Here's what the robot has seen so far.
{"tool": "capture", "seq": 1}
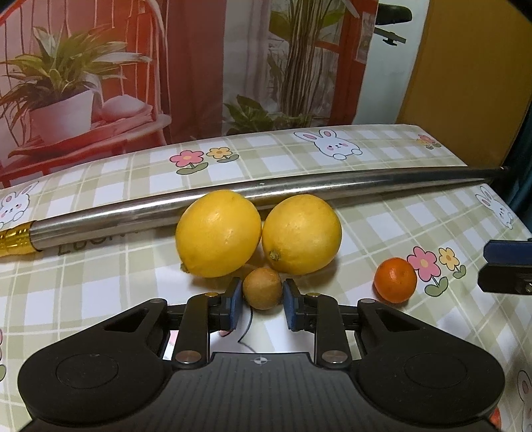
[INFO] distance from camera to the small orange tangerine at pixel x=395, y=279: 16.0 centimetres
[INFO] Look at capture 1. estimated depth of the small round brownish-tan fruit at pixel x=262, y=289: 14.9 centimetres
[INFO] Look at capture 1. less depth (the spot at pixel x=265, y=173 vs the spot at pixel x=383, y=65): the spot at pixel x=265, y=173
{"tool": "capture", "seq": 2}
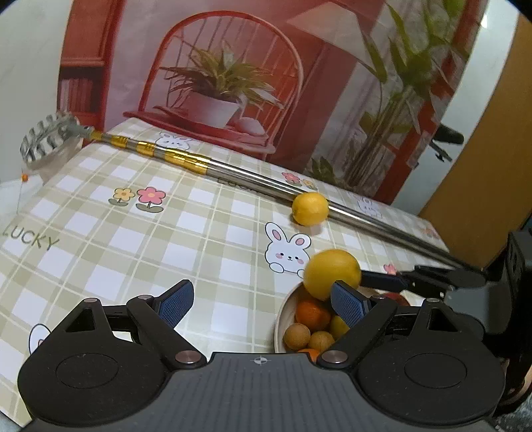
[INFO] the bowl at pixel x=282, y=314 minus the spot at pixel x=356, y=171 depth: -55.0 centimetres
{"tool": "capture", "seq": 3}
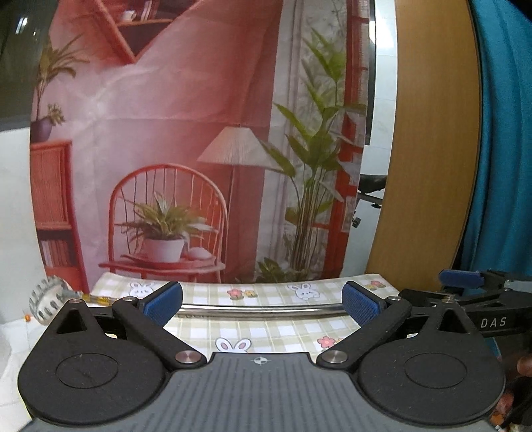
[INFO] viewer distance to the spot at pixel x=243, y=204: 83.1 centimetres
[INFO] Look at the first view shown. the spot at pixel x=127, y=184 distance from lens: 24.2 centimetres
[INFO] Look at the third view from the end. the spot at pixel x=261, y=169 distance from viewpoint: 27.6 centimetres
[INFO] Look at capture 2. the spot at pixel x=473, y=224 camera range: 56.5 centimetres
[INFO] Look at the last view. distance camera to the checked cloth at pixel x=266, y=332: 52.0 centimetres
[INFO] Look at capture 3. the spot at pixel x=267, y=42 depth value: 66.4 centimetres
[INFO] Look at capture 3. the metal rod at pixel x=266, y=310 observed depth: 56.3 centimetres
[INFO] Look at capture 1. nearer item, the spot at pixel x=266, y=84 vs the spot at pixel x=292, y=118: the spot at pixel x=266, y=84
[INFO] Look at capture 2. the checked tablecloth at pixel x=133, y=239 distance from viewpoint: 26.0 centimetres
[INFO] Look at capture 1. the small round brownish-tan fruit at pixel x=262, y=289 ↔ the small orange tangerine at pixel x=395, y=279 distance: 9.8 centimetres
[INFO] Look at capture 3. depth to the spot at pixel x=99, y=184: 66.9 centimetres
